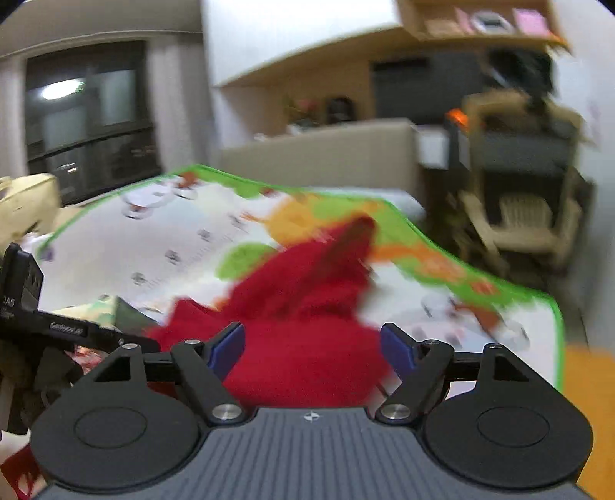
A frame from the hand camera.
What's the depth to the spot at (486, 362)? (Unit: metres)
Roughly 0.072 m

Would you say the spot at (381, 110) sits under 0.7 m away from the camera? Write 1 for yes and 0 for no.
0

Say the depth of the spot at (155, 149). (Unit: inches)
Roughly 91.5 in

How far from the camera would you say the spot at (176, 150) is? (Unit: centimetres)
Roughly 245.9 cm

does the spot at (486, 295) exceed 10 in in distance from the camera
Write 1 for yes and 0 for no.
1

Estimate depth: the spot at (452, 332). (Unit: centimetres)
Roughly 33.3 cm

